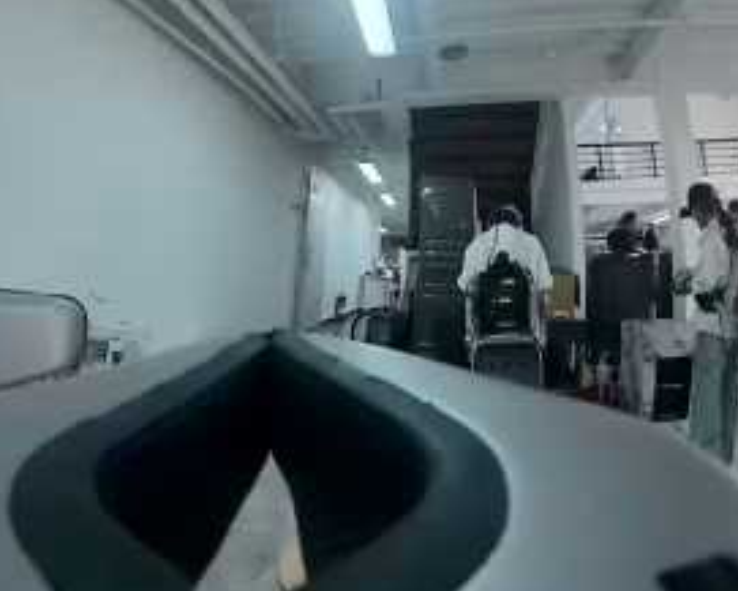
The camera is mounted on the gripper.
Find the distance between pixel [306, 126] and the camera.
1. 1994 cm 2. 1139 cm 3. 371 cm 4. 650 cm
3
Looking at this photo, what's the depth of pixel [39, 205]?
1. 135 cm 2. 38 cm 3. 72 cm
1
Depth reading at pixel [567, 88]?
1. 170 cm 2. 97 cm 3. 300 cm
3
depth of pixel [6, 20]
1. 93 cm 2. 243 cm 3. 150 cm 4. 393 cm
1
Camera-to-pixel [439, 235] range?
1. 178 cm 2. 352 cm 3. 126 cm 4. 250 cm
2
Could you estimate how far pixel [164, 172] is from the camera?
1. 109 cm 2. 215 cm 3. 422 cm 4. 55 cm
2
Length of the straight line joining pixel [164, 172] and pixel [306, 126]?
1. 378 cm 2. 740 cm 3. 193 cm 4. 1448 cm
3
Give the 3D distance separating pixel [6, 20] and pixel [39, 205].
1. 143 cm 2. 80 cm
2
